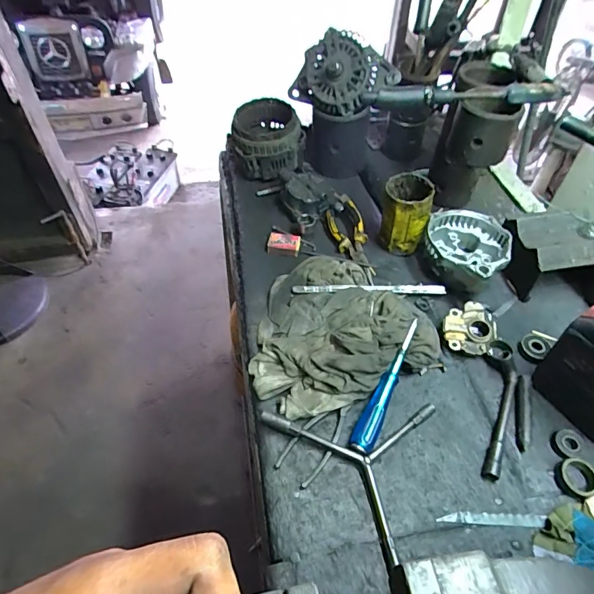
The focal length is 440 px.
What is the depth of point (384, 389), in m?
0.55
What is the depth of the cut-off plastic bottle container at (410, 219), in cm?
71.3
